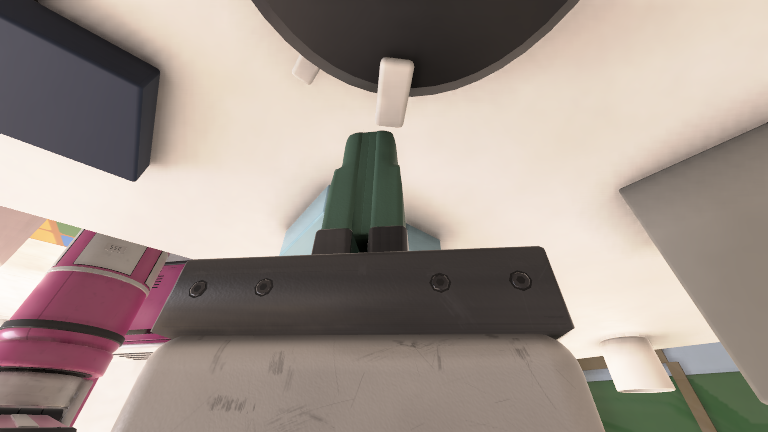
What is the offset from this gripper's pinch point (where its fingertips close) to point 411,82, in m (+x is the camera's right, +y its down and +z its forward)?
(0.012, -0.014, -0.051)

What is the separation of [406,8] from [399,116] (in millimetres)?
26

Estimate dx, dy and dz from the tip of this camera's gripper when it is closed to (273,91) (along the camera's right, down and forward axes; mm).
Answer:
(-60, -48, 28)

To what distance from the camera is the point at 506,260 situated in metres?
0.064

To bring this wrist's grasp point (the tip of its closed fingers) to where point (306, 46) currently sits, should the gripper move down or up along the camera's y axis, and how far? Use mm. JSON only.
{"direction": "up", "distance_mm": 20}

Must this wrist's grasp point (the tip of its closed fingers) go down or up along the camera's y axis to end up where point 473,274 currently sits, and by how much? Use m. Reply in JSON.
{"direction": "down", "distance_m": 0.038}

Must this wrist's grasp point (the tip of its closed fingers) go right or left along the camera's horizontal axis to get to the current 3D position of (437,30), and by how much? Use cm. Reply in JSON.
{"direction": "right", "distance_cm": 1.7}

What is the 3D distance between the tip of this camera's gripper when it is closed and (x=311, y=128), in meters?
0.072

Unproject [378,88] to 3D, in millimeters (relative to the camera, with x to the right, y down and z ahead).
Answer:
(-2, -36, 76)

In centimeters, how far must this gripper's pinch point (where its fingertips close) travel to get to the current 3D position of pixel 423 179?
8.9

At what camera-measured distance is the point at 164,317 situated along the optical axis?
0.066 m

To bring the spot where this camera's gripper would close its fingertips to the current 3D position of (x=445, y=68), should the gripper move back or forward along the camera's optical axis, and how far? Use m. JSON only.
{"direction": "back", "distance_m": 0.054}

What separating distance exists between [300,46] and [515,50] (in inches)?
2.26

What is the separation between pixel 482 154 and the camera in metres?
0.190

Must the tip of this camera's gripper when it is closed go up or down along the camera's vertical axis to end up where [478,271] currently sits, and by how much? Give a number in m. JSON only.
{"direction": "down", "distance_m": 0.037}

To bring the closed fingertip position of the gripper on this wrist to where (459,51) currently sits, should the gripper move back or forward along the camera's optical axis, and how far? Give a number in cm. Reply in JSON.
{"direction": "back", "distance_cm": 5.8}

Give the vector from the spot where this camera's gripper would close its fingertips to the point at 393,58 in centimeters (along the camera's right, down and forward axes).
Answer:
(0.6, -1.6, -5.9)

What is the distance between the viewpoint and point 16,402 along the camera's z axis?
0.566 m

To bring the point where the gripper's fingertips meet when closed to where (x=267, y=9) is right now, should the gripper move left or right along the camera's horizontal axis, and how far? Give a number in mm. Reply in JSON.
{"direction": "left", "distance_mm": 25}
